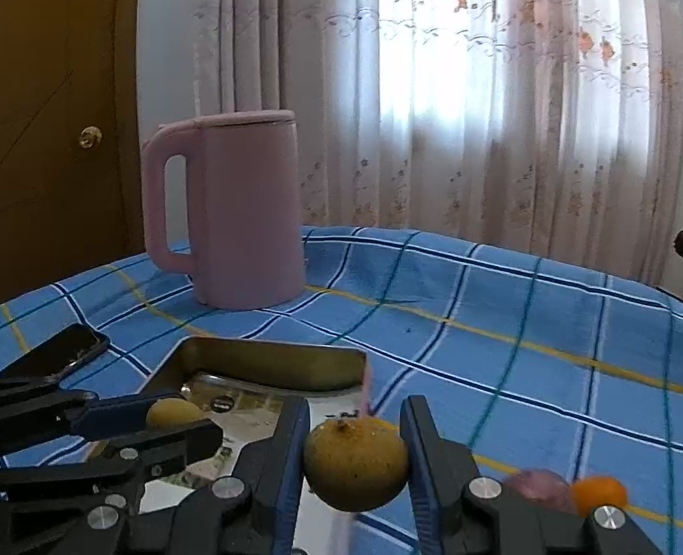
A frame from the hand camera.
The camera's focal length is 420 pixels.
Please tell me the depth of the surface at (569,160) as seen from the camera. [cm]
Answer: Its depth is about 143.8 cm.
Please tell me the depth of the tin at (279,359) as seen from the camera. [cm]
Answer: Its depth is about 31.3 cm.
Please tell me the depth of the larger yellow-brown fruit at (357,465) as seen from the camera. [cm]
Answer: Its depth is about 9.0 cm.
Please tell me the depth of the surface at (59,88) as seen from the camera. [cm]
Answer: Its depth is about 80.2 cm.
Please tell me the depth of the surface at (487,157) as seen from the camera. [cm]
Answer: Its depth is about 131.0 cm.
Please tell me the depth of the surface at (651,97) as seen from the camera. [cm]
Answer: Its depth is about 150.8 cm.
